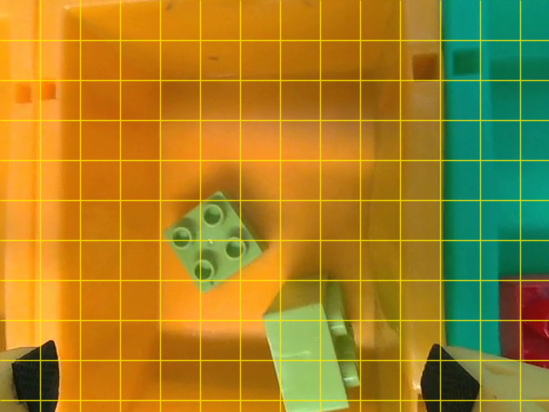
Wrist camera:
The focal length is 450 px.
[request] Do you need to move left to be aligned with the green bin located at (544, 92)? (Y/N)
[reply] N
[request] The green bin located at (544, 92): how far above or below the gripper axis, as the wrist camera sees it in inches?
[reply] Shift 1.3 inches up to line up.
